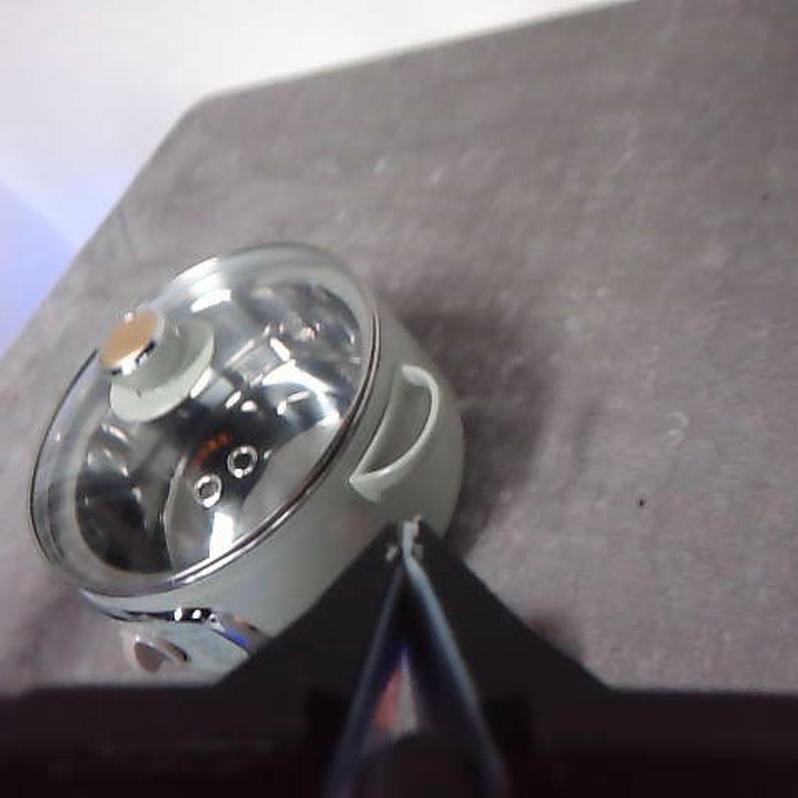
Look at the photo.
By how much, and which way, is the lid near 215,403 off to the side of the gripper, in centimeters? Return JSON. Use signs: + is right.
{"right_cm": -13.3}

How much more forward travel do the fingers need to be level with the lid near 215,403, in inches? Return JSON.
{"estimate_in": 14.5}

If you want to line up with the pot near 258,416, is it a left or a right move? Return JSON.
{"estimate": "left"}

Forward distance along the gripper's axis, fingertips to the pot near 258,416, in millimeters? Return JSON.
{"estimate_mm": 385}

